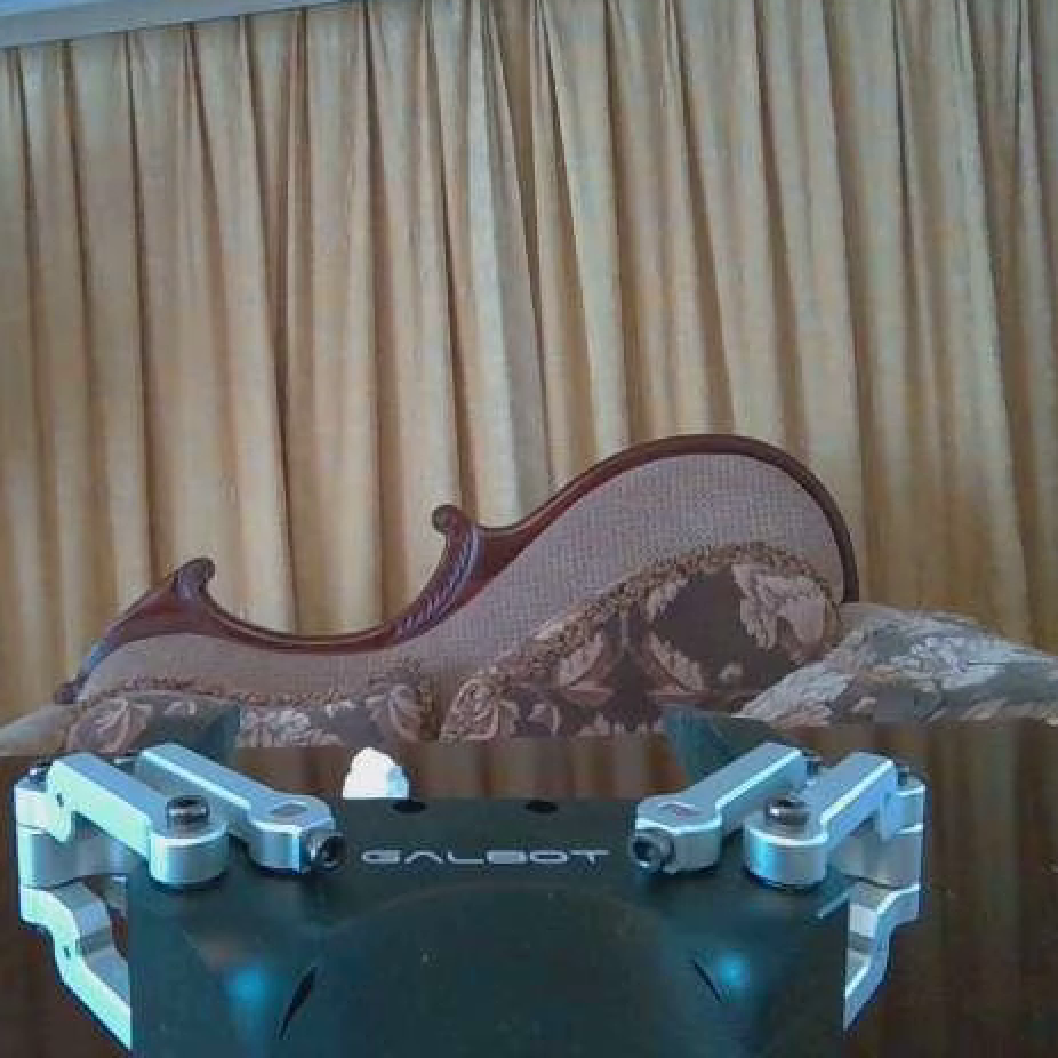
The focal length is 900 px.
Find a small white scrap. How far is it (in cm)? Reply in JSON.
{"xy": [371, 778], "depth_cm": 55.7}
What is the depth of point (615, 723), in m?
1.534
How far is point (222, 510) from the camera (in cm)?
249.9
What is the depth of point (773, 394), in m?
2.331
